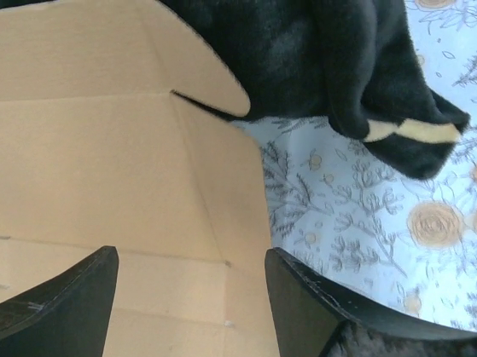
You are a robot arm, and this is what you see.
| the cardboard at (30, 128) left/right from fingers (cm) | 11 left |
| fingers to the cardboard forward along the approach axis (cm) | 12 |
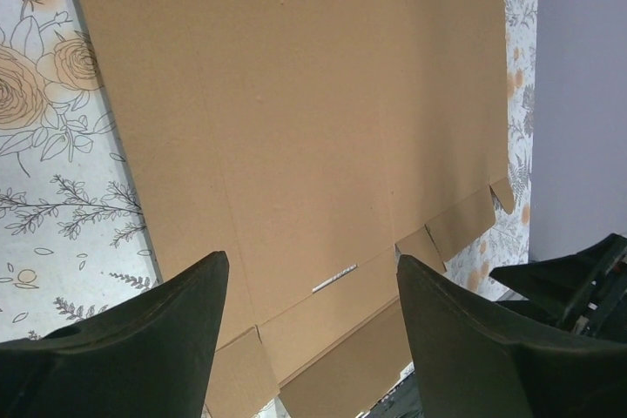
| fingers to the cardboard at (311, 112) forward along the approach axis (cm) | 18 |
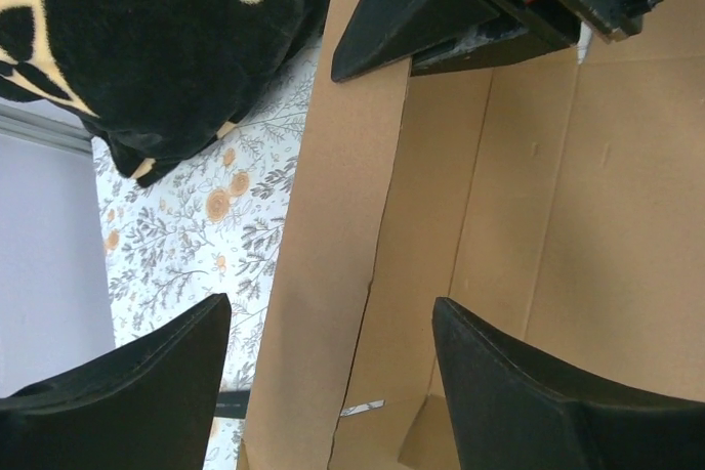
| fingers to the cardboard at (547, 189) forward along the approach axis (cm) | 15 |
